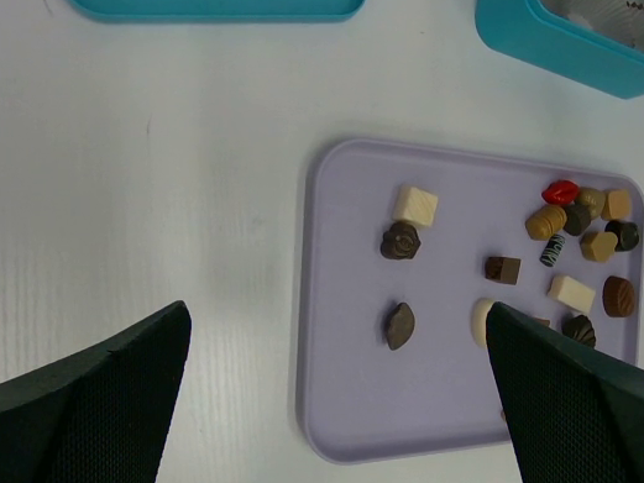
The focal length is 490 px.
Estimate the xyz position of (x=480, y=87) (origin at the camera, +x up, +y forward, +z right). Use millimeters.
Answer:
(118, 367, 121)

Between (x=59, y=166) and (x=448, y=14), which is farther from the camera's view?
(x=448, y=14)

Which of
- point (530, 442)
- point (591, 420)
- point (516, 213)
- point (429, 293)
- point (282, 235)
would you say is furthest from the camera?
point (516, 213)

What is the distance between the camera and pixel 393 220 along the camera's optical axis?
339 millimetres

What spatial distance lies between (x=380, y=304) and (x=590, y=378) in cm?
25.3

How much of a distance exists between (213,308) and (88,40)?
0.553 ft

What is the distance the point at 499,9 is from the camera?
34.1cm

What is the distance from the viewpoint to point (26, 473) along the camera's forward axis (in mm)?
74

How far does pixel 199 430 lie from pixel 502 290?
0.241 meters

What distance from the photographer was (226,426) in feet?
1.004

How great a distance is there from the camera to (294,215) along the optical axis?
0.320 metres

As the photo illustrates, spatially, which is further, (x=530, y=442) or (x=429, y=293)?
(x=429, y=293)

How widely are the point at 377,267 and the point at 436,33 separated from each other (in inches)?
6.97

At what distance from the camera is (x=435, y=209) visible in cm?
33.7

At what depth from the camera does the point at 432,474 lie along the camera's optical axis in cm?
35.4

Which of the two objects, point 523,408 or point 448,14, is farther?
point 448,14

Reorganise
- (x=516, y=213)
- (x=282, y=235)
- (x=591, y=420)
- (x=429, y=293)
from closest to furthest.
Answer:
(x=591, y=420) < (x=282, y=235) < (x=429, y=293) < (x=516, y=213)

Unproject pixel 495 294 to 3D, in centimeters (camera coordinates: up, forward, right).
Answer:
(-4.1, 36.8, 13.4)

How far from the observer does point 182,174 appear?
0.976 feet

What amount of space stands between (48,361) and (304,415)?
0.506 ft

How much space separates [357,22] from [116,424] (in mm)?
306

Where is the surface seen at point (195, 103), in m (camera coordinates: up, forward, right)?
(0.084, 0.300, -0.076)

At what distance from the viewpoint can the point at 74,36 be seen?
0.916 feet
